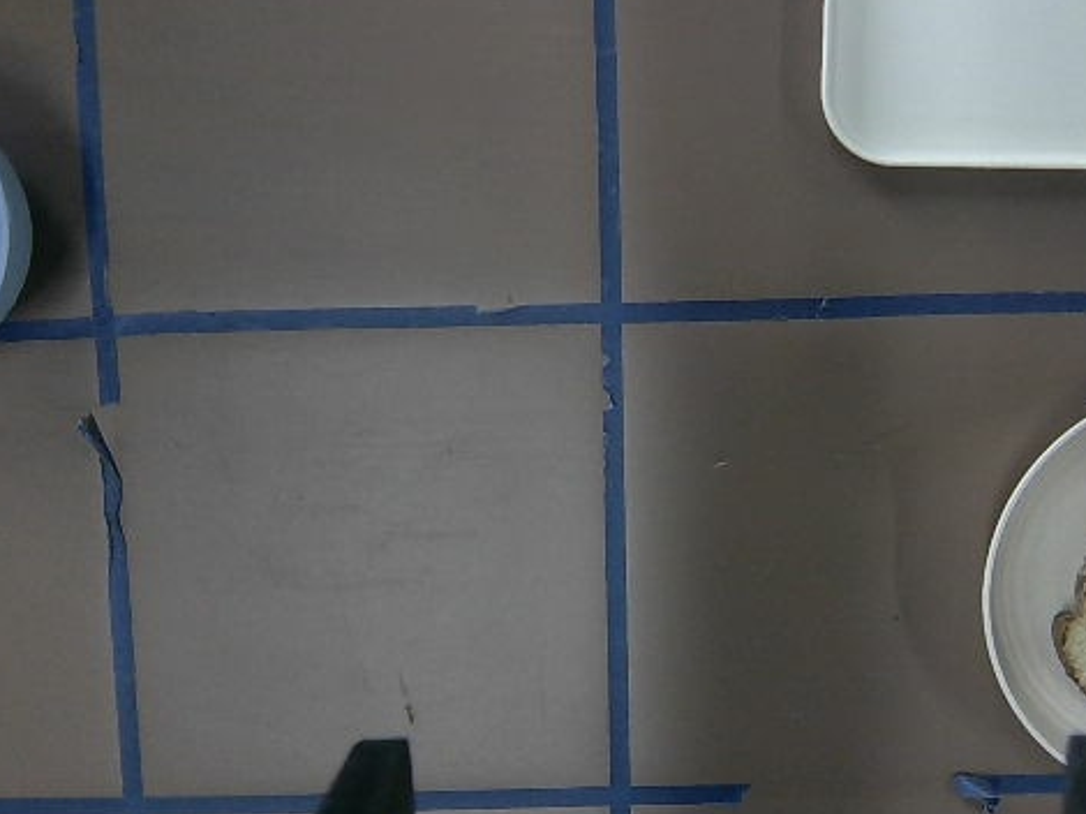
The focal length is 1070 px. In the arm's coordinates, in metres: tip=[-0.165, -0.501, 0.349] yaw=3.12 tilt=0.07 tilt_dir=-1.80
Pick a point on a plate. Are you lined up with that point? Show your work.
Plate: pixel (1034, 588)
Spot straight below the gripper: (667, 468)
Error right in the picture ~ 0.175 m
Error up in the picture ~ -0.060 m
Picture right, in the arm's axes = (cos(yaw), sin(yaw)) = (cos(3.12), sin(3.12)) = (-1.000, 0.022)
Picture up, in the arm's axes = (-sin(yaw), cos(yaw)) = (-0.022, -1.000)
Move = error right * picture right + error up * picture up = 0.175 * (-1.000, 0.022) + (-0.060) * (-0.022, -1.000) = (-0.174, 0.064) m
Goal = tip + move = (-0.165, -0.501) + (-0.174, 0.064) = (-0.339, -0.437) m
Length of the move = sqrt((-0.174)**2 + 0.064**2) = 0.185 m
Lined up (within 0.02 m)? 0.185 >= 0.02, so no
